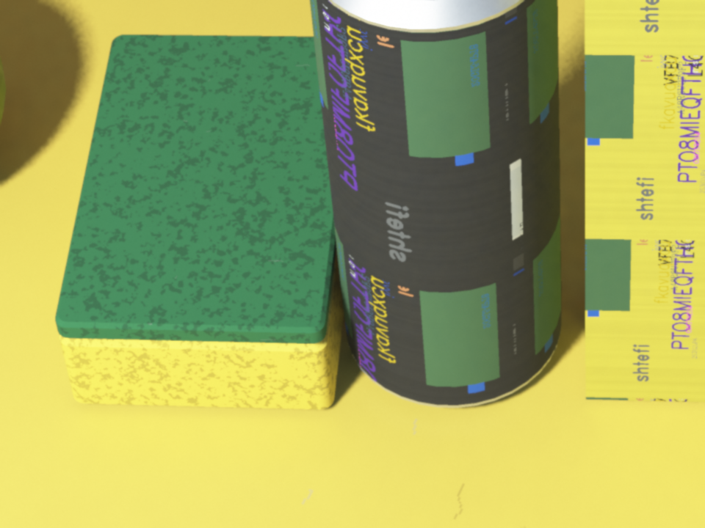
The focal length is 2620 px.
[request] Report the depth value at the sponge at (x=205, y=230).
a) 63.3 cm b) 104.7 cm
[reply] a)
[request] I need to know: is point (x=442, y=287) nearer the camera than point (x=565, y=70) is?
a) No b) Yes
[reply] b)
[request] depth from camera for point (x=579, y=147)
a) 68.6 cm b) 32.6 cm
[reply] a)
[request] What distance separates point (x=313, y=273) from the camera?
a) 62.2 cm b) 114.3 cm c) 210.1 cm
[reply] a)
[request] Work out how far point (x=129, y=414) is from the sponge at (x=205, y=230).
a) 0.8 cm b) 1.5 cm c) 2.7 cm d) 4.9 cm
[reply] d)
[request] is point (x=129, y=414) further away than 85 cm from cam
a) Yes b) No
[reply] b)
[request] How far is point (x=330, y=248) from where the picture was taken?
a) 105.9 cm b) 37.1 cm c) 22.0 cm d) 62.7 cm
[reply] d)
